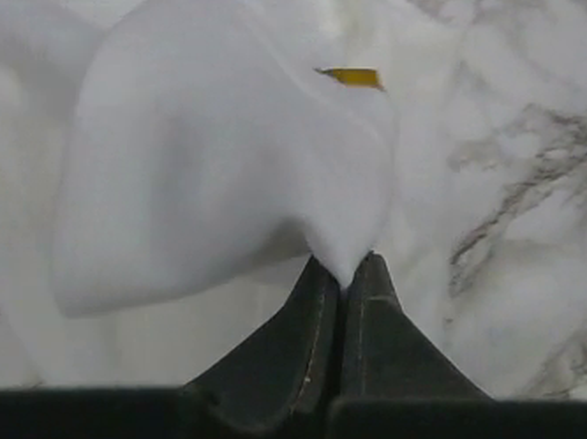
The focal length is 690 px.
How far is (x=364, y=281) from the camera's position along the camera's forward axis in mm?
123

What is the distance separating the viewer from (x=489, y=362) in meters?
0.413

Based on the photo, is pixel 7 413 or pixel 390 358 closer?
pixel 7 413

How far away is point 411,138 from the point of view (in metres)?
0.398

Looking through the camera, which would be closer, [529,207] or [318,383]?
[318,383]

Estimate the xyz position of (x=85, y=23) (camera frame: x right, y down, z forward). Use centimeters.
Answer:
(-9.8, -9.3, 33.7)

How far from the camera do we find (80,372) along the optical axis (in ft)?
1.080

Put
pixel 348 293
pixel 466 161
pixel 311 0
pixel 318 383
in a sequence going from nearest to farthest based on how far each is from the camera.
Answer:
1. pixel 318 383
2. pixel 348 293
3. pixel 311 0
4. pixel 466 161

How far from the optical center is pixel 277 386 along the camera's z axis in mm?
80

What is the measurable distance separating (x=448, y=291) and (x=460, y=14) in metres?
0.173

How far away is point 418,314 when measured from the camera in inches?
15.54

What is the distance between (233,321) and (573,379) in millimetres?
233

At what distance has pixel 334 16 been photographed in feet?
1.197

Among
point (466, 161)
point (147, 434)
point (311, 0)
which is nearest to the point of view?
point (147, 434)

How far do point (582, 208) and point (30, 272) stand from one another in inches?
13.22

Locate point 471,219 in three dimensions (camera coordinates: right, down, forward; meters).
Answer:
(0.109, 0.000, 0.414)

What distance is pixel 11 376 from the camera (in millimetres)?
320

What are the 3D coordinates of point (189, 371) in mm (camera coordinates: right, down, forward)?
(-49, 73, 346)

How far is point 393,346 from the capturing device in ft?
0.303

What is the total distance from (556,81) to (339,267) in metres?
0.371

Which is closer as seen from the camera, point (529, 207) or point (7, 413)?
point (7, 413)

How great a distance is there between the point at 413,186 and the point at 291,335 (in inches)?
12.18

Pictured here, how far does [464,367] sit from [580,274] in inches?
4.32
